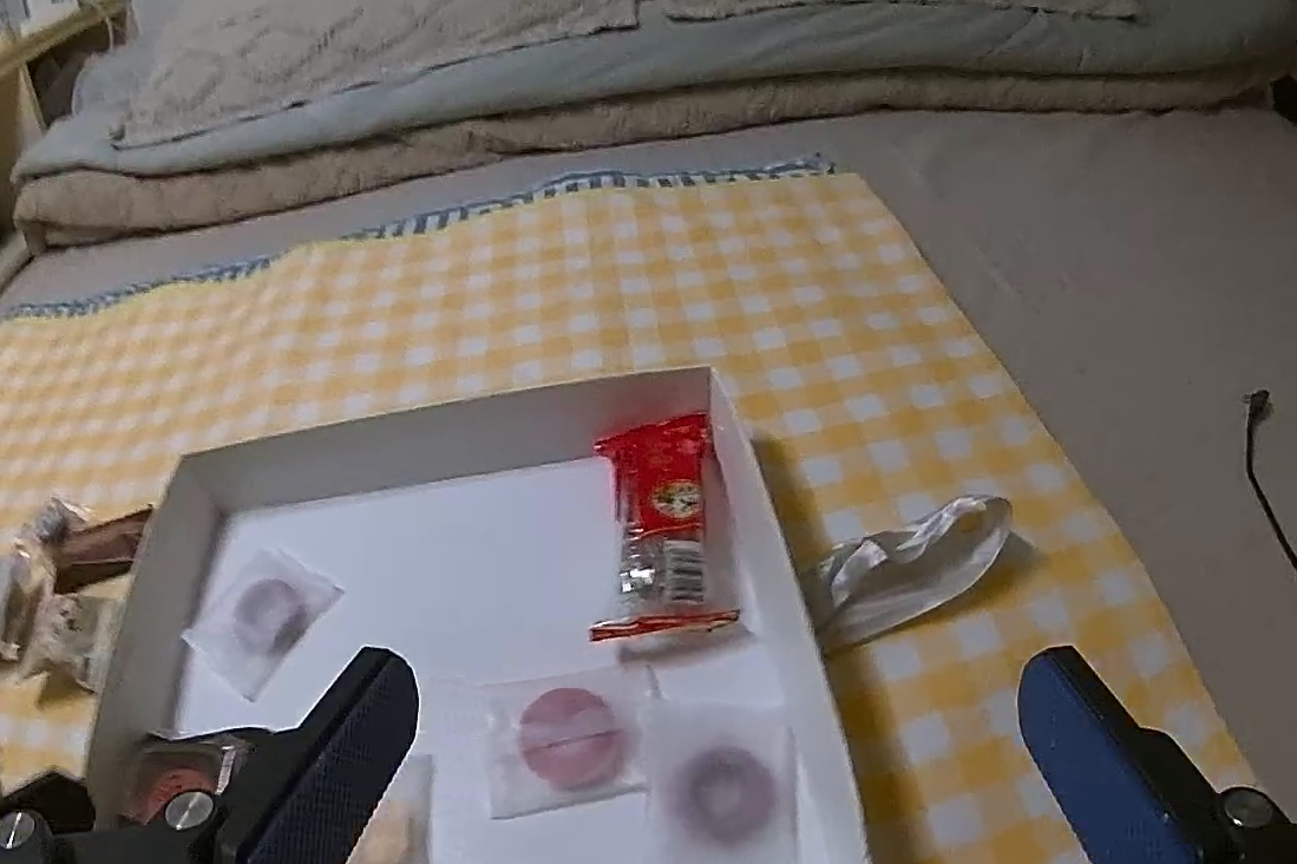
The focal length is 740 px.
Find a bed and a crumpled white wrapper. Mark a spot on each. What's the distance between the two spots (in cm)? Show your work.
Bed: pixel (1200, 283), depth ≈ 51.9 cm
Crumpled white wrapper: pixel (905, 567), depth ≈ 31.2 cm
Difference in the image plane ≈ 38.6 cm
Depth difference = 51.9 − 31.2 = 20.7 cm
Distance = √(difference in the image plane² + depth difference²) = √(38.6² + 20.7²) = 43.8 cm
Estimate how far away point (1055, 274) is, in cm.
52.8
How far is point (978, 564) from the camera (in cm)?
30.9
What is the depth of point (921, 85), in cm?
76.9
